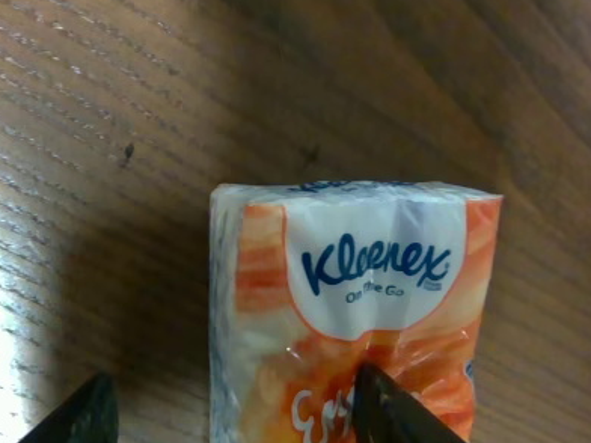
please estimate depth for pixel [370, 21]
10.7 cm
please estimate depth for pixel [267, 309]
7.7 cm
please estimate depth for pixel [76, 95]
8.7 cm
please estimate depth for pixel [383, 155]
11.2 cm
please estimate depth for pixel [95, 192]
9.0 cm
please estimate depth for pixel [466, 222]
8.7 cm
